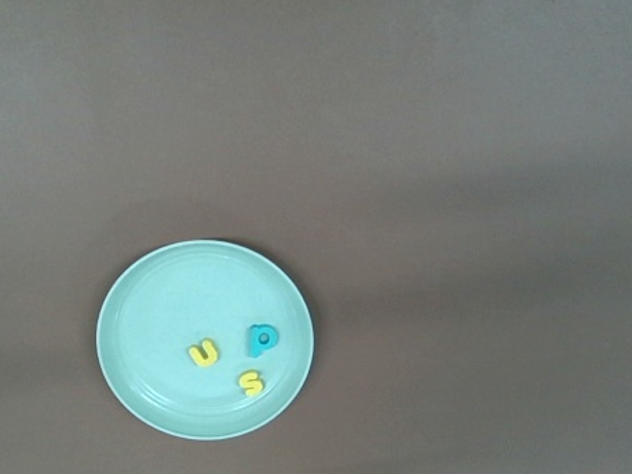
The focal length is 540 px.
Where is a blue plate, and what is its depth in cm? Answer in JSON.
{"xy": [187, 293], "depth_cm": 49.7}
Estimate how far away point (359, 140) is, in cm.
45.4
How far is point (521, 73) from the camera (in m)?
0.436
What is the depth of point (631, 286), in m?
0.499
